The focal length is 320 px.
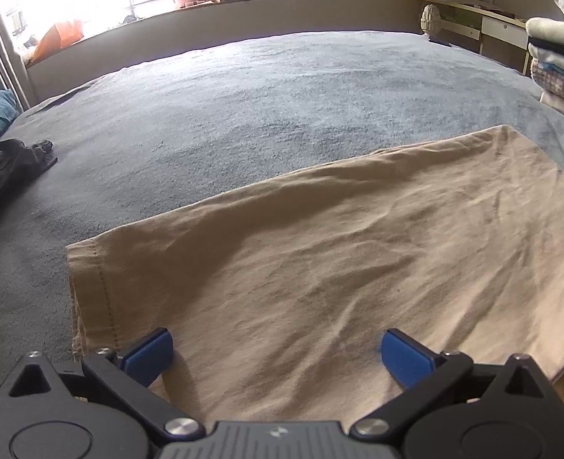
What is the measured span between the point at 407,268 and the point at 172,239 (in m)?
0.13

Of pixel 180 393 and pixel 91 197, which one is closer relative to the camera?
pixel 180 393

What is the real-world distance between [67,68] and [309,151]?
1.56m

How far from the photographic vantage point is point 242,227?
18.9cm

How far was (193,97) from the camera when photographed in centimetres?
42.9

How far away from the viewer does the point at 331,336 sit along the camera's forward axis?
14.0 cm

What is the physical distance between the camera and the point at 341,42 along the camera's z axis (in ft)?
2.32

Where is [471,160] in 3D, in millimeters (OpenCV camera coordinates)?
(166, -64, 242)

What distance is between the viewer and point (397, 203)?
207mm

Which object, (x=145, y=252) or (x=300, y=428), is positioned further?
(x=145, y=252)

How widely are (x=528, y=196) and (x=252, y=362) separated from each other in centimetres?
25.9

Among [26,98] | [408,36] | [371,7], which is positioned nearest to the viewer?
[408,36]

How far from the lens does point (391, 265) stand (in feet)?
0.56

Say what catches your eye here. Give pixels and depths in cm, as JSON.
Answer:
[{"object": "desk", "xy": [477, 18], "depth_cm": 114.4}, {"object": "tan garment", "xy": [339, 243], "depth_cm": 18.6}, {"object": "grey blanket", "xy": [231, 104], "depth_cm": 38.4}]

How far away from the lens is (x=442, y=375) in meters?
0.07

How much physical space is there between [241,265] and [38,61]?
1.75m

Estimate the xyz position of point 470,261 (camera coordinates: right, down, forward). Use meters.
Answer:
(0.114, 0.017, 0.169)

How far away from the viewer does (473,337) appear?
0.436ft
